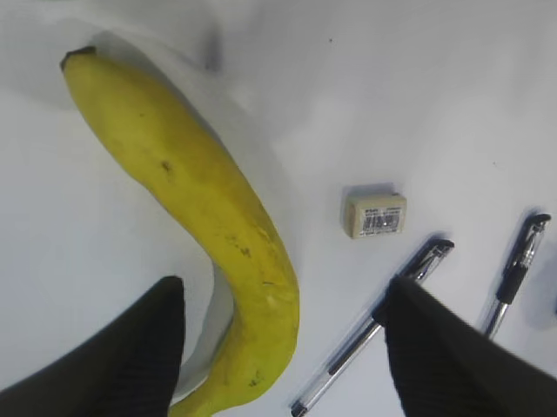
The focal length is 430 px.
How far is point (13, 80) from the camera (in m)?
0.159
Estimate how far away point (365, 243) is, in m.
0.247
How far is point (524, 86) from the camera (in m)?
0.242
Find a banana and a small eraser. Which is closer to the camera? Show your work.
Banana: pixel (153, 136), depth ≈ 15.2 cm
Small eraser: pixel (370, 215), depth ≈ 22.5 cm
Comparison: 15.2 < 22.5
Closer: banana
